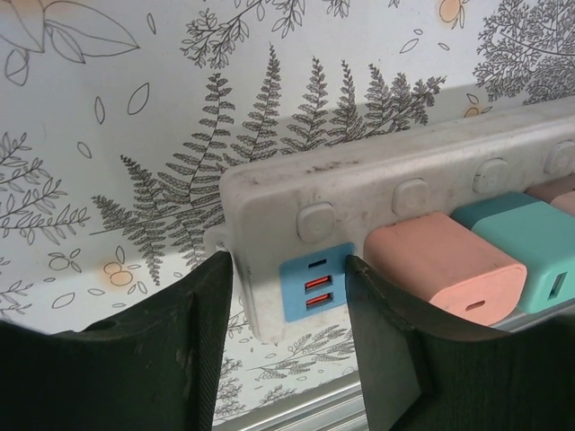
### Of the point at (197, 135) and the point at (540, 21), which one is farther from the camera?
the point at (540, 21)

### For the log: distance between the point at (305, 131) and the point at (207, 311)? Give it in centimetres.
8cm

### Checking: how far is the point at (197, 135) from the point at (345, 251)? Give it in centimetres.
7cm

### Tell me if the point at (326, 382) is farther away than the point at (305, 131).
yes

